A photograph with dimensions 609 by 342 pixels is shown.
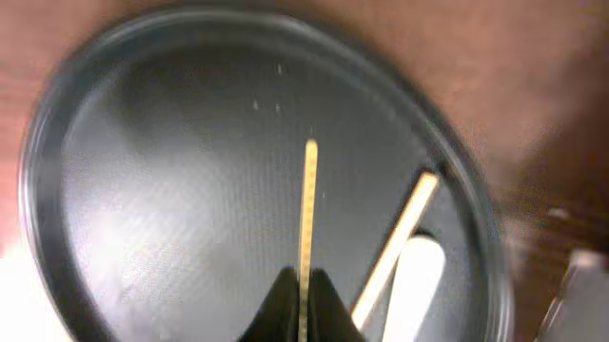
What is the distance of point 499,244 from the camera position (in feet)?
0.54

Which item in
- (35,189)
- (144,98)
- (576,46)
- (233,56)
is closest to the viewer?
(576,46)

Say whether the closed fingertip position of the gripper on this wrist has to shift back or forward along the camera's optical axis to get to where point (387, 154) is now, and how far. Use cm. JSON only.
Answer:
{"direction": "forward", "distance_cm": 8.8}

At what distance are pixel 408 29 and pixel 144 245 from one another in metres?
0.25

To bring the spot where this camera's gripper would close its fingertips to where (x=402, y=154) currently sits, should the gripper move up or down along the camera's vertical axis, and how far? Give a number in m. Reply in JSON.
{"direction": "up", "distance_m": 0.044}

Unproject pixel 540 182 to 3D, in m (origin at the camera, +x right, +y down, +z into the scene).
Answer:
(0.130, 0.007, 0.167)

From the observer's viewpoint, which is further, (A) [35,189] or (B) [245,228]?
(A) [35,189]

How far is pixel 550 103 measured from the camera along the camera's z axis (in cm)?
15.7

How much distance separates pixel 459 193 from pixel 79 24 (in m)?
0.28

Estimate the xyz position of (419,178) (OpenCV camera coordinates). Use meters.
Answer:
(0.068, 0.005, 0.180)

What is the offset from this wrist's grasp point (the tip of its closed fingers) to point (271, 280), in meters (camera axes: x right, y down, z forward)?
(-0.022, 0.048, 0.134)

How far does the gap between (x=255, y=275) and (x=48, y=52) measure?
0.24m

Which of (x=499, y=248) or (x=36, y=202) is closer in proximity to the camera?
(x=499, y=248)

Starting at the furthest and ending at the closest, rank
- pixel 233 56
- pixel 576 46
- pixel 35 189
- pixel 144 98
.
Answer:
1. pixel 35 189
2. pixel 144 98
3. pixel 233 56
4. pixel 576 46

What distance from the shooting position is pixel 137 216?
0.25m

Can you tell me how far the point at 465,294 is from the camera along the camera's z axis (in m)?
0.18

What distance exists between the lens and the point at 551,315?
0.18 meters

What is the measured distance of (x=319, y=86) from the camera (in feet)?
0.61

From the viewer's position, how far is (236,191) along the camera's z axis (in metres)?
0.22

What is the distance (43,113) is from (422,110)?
0.27 meters

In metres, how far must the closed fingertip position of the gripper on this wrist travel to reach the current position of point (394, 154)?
0.11

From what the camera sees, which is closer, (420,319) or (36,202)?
(420,319)

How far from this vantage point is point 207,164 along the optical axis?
0.22m

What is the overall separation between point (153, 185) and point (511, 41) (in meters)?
0.25

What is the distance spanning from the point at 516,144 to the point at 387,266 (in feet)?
0.34

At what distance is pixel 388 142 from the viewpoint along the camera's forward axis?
181 mm

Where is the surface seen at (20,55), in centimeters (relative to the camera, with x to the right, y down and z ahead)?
(-22.9, -9.3, 25.0)
